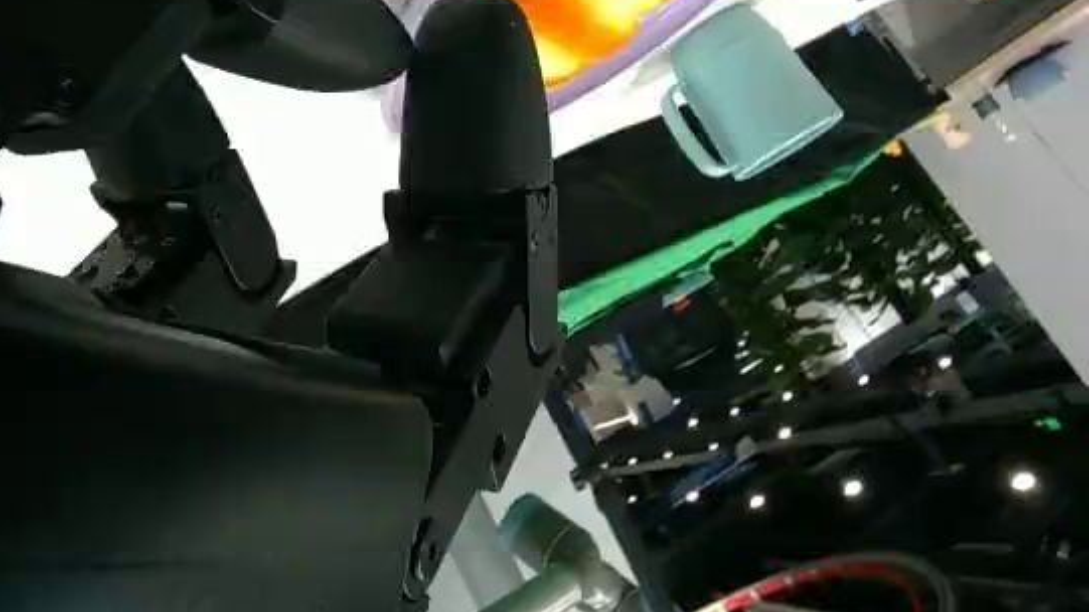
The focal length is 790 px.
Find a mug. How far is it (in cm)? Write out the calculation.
Position in the image: (759, 105)
Edge pixels: (675, 140), (794, 54)
Size in pixels = √((794 − 675)² + (140 − 54)²) = 147 px
Actual size ≈ 9.5 cm
Depth = focal length × actual size / size in pixels = 790 × 9.5 / 147 = 51.1 cm
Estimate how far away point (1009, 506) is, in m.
3.52
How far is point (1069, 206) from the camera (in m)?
2.25
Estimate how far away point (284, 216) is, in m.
0.43
